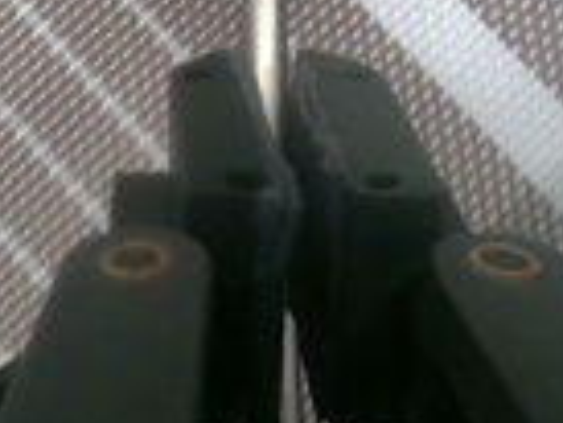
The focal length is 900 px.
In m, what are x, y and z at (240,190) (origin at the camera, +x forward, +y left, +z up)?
(0.085, 0.004, 0.002)

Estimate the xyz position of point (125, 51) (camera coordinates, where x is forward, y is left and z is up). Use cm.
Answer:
(13.0, 2.3, 2.4)

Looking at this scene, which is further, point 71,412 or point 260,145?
point 260,145

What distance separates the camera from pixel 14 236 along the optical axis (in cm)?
12.8

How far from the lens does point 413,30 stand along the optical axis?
132mm

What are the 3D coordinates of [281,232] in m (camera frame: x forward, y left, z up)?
(0.087, 0.000, -0.002)

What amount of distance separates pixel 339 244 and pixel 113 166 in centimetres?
5.4

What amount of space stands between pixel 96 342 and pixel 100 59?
72 mm

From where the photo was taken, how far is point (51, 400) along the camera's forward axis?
0.062m

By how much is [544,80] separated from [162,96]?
0.055 meters

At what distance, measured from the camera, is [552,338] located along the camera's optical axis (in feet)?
0.233

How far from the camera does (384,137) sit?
3.68 inches

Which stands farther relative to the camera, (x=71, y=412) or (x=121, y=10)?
(x=121, y=10)

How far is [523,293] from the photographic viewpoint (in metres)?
0.077

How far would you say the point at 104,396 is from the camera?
0.062 metres

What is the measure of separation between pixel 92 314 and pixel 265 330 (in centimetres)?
2.3

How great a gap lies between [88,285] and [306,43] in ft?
0.220

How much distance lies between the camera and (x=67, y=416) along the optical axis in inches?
2.38

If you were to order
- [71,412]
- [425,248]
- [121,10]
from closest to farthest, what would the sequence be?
[71,412] < [425,248] < [121,10]

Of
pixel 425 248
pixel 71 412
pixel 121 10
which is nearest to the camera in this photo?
pixel 71 412

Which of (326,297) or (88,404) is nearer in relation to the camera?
(88,404)

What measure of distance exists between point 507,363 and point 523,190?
0.218 feet

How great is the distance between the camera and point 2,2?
0.428 feet
